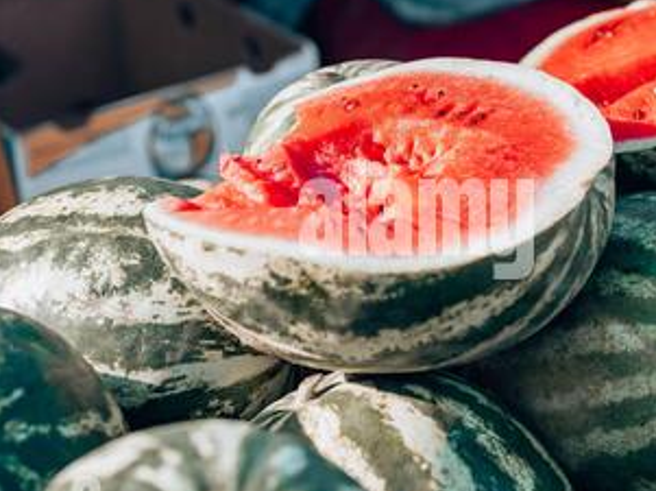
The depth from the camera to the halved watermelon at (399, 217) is 1.2 meters.
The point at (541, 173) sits 1.2 meters from the camera.
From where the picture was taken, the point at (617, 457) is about 1.3 meters away.
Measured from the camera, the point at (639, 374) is 1.3 meters away.
